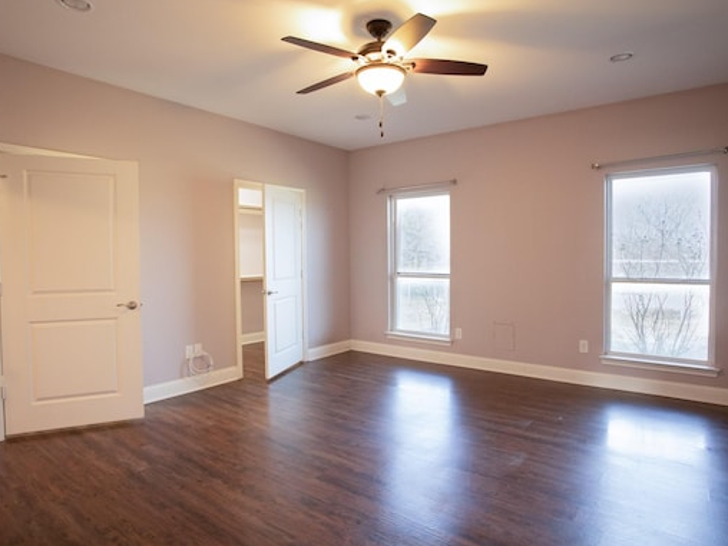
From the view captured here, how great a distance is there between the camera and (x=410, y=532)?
219 centimetres

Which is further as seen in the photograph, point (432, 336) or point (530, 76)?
point (432, 336)

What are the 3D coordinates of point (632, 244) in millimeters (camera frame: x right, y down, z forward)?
(2561, -274, 4305)

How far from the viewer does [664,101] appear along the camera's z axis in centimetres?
403

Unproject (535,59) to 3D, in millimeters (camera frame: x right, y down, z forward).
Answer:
(1258, -1568, 3313)

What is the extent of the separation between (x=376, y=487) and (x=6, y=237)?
121 inches

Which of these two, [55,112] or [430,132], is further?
[430,132]

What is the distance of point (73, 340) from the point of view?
11.6 feet

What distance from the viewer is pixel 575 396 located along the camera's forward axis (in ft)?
13.7

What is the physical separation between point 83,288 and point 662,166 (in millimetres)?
5020

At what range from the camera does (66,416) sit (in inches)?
138

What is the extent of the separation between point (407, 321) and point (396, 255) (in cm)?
87

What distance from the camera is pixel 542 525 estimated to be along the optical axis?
2222 millimetres

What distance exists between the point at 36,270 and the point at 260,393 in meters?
2.10

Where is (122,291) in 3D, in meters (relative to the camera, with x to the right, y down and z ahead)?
(-1.94, 0.15, 3.69)

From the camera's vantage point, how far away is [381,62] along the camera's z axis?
2688mm

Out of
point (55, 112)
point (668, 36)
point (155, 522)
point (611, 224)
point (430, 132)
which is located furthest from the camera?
point (430, 132)

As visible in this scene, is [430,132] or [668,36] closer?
[668,36]

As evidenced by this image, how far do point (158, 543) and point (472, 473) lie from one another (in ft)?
5.63

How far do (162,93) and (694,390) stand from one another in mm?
5400

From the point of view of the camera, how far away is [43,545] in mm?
2139

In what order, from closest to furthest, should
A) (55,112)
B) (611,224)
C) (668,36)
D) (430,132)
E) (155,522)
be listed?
(155,522), (668,36), (55,112), (611,224), (430,132)

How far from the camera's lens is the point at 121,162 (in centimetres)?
366
